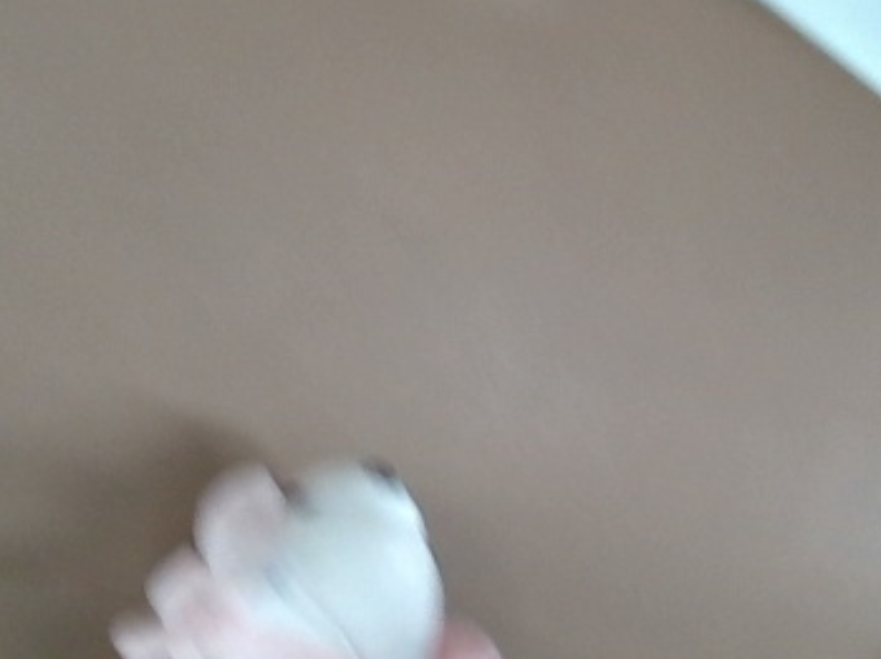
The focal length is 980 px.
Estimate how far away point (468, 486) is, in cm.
58.6
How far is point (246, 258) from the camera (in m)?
0.514
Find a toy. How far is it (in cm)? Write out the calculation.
Location: (299, 622)
Edges: (120, 653), (432, 561)
Size in pixels = √((432 - 120)² + (653 - 561)²) = 325 px
Real size ≈ 12.8 cm
Distance from the camera = focal length · real size / size in pixels = 980 · 12.8 / 325 = 38.6 cm
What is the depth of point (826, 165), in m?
0.679
